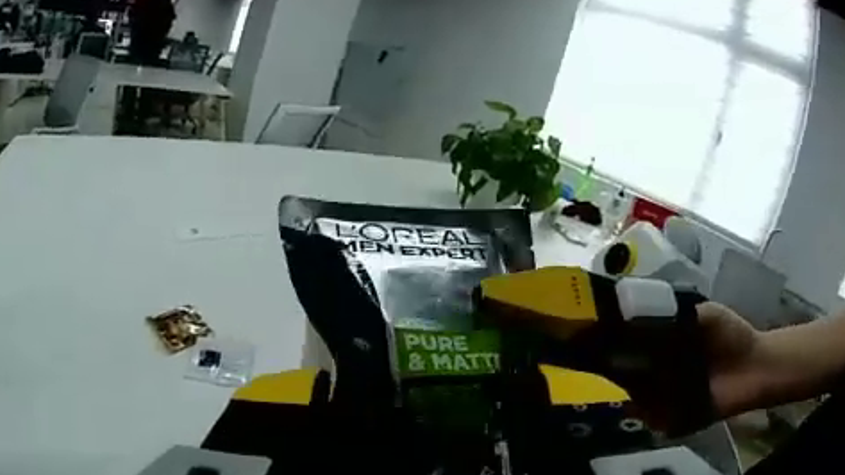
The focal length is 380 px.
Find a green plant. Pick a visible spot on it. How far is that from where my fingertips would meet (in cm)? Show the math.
Where the fingertips would meet: pixel (424, 346), depth ≈ 12.4 cm
Green plant: pixel (513, 156), depth ≈ 104.2 cm
Ahead = object depth - fingertip depth = 104.2 - 12.4 = 91.8 cm
Right of the fingertips ≈ 23.1 cm
Down from the fingertips ≈ -17.5 cm
Distance = √(ahead² + right² + down²) = √(91.8² + 23.1² + (-17.5)²) = 96.3 cm
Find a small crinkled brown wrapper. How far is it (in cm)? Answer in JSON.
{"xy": [179, 327], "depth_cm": 33.3}
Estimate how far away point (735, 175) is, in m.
1.79
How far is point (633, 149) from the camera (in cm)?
223.7
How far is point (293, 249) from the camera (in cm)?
12.7
